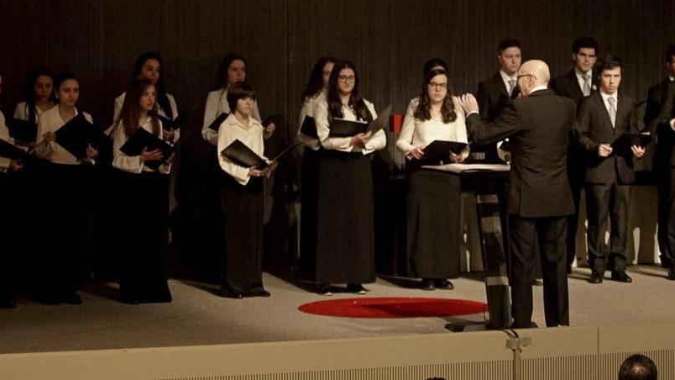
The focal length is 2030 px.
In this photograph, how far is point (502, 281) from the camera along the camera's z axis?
9.50 metres

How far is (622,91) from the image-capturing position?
15720 millimetres

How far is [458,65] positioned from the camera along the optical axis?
50.1 ft

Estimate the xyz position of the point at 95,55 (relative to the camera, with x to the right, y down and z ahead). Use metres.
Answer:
(-1.65, -0.91, 13.77)

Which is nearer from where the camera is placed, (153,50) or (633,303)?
(633,303)

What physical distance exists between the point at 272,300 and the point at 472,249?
290 centimetres

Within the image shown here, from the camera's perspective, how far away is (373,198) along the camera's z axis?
13.5 metres

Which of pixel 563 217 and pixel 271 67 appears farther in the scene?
pixel 271 67

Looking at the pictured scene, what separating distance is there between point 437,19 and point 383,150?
3.64 feet

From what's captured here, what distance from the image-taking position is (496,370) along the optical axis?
21.1ft

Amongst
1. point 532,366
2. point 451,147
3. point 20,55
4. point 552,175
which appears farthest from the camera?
point 20,55

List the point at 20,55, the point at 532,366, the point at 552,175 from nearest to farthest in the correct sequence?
the point at 532,366 < the point at 552,175 < the point at 20,55

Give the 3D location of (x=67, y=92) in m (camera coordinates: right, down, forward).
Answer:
(-1.54, -0.55, 11.57)

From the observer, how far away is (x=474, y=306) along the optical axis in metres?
11.3

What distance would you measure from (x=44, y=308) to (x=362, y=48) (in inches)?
173

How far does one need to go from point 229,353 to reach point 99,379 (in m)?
0.41

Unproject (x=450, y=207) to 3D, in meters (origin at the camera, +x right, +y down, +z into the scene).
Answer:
(0.69, 0.11, 12.47)

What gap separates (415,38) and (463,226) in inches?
62.8

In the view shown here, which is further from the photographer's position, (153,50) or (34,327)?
(153,50)

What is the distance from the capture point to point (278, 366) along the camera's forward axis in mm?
6224

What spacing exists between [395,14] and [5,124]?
434 centimetres

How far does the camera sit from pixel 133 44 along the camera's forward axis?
549 inches

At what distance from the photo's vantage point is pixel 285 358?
6.23 m
